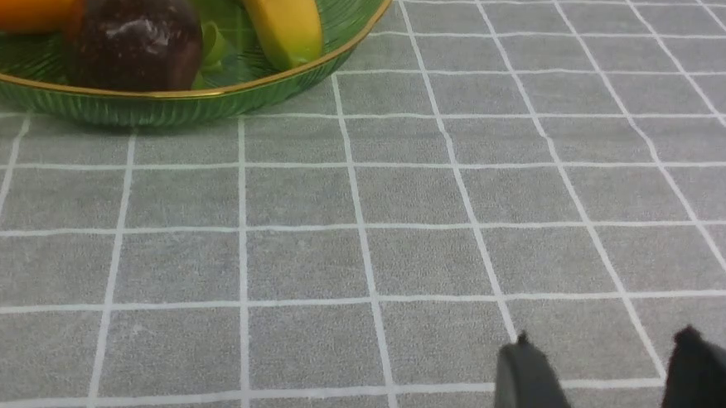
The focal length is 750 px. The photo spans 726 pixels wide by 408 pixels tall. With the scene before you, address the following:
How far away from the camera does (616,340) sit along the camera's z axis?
275 millimetres

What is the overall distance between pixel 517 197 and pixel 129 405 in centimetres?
18.2

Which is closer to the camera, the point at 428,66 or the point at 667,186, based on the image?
the point at 667,186

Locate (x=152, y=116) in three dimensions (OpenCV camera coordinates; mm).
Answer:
(-87, -37, 309)

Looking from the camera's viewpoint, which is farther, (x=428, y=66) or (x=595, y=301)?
(x=428, y=66)

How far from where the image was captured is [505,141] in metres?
0.358

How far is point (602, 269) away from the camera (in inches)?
11.85

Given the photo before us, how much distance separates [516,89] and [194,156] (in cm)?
17.0

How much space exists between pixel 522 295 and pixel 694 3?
0.289 metres

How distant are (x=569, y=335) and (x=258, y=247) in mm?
119

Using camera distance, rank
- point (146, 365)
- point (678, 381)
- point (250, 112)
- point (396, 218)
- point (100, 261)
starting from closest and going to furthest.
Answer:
point (678, 381), point (146, 365), point (100, 261), point (396, 218), point (250, 112)

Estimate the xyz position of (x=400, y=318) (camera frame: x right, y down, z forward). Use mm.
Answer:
(14, 41, 272)

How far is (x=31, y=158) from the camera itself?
316 mm

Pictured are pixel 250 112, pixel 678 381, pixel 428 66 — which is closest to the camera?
pixel 678 381

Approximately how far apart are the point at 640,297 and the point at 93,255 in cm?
20.7

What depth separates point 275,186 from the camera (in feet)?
1.045

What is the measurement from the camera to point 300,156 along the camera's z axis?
0.335 metres

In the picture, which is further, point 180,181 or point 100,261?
point 180,181

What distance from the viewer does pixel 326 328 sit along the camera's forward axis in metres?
0.265

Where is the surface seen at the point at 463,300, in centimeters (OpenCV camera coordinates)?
(3.7, 3.6, 28.1)

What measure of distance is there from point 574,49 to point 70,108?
0.271 meters

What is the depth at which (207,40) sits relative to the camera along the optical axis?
0.387m

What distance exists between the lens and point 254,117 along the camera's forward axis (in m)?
0.353
